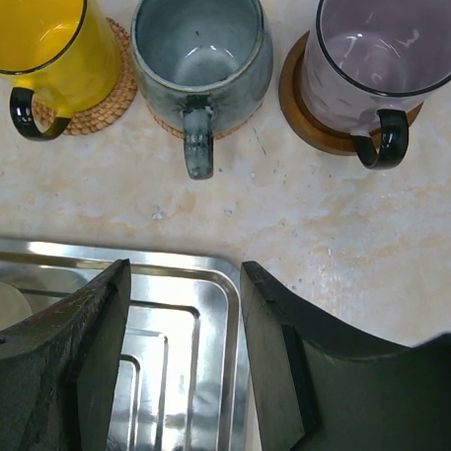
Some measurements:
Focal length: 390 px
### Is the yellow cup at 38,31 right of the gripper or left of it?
left

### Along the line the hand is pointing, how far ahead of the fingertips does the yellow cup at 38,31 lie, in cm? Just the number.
23

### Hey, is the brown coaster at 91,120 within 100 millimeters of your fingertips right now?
nope

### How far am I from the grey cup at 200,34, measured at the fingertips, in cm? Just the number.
22

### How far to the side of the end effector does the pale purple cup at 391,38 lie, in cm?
15 right

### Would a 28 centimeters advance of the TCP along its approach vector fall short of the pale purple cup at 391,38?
nope

